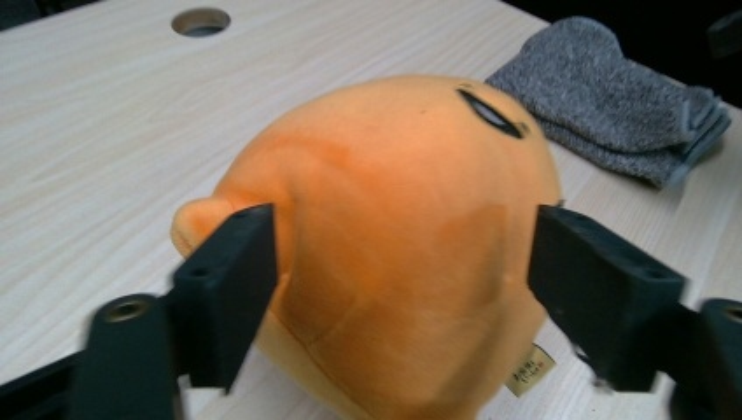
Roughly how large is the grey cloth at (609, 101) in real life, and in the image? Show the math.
True size ≈ 14.6 cm
Opposite edges: (522, 48), (700, 156)
Size in pixels = √((700 − 522)² + (156 − 48)²) = 208 px
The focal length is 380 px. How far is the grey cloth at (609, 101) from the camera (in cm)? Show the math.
Distance from the camera = focal length × true size ÷ size in pixels = 380 × 14.6 ÷ 208 = 26.7 cm
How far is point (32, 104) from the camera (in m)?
0.259
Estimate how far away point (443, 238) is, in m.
0.093
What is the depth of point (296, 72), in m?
0.299
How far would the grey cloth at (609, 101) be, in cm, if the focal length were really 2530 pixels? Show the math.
Distance from the camera = focal length × true size ÷ size in pixels = 2530 × 14.6 ÷ 208 = 177.6 cm
